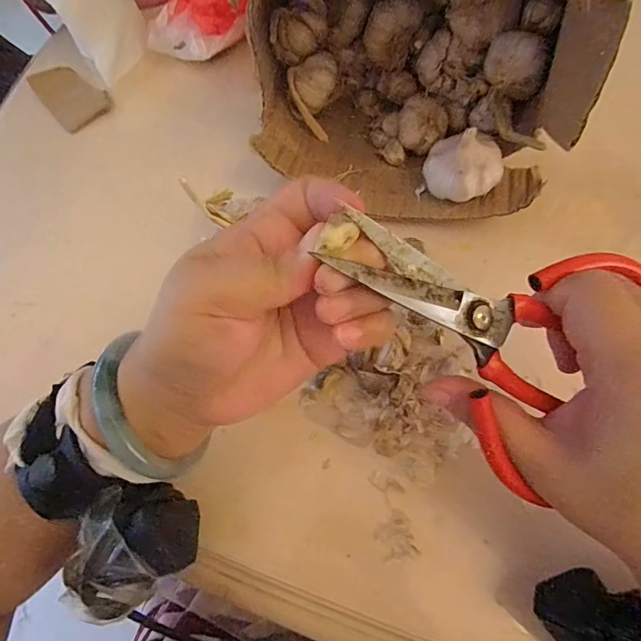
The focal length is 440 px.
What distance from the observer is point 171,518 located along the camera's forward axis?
0.22m

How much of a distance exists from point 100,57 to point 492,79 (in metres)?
0.38

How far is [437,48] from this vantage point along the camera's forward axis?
36.5 cm

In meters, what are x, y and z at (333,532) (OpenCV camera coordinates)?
(0.008, 0.133, 0.277)

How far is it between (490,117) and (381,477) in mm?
281

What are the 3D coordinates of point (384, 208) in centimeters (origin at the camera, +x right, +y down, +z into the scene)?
(5.1, -9.1, 35.7)

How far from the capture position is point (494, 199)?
34.0 centimetres

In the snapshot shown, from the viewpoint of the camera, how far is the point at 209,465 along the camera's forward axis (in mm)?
295

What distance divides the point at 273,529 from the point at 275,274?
0.19 meters

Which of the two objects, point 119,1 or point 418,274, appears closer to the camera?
point 418,274

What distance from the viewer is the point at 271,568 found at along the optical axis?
275 mm

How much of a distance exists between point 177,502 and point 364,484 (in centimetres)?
11.8

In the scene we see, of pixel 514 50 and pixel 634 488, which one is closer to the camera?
pixel 634 488

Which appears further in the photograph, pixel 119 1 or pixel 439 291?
pixel 119 1

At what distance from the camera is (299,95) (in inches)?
14.89

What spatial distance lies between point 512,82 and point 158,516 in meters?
0.37

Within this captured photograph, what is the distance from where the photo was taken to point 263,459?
0.974ft

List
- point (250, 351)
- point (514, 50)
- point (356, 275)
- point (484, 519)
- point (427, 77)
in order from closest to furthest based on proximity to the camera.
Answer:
point (356, 275)
point (250, 351)
point (484, 519)
point (514, 50)
point (427, 77)

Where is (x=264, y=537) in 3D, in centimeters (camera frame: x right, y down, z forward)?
(-3.5, 13.8, 28.1)

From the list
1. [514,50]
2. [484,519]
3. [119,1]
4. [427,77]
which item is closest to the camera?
[484,519]

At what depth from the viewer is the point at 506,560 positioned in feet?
0.85

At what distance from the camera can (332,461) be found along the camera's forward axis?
0.29 m

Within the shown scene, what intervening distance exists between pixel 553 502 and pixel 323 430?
14.8cm
